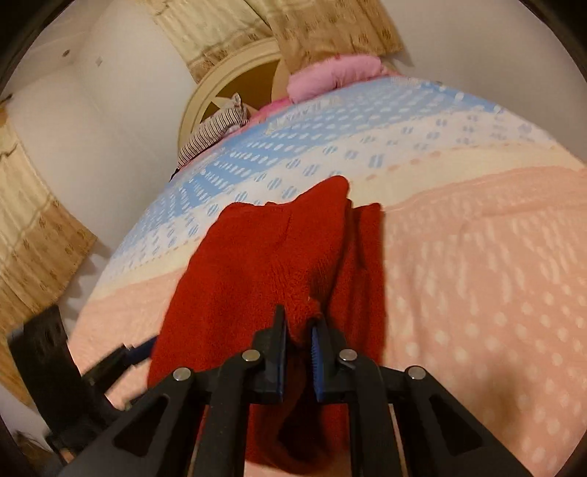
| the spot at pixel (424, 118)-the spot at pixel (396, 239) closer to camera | the spot at pixel (396, 239) |
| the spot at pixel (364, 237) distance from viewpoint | 18.2 cm |
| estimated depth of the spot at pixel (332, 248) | 13.7 cm |
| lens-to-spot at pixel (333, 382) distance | 6.8 cm |
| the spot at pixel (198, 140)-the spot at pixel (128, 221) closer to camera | the spot at pixel (198, 140) |
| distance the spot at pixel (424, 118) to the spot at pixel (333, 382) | 44.9 cm |
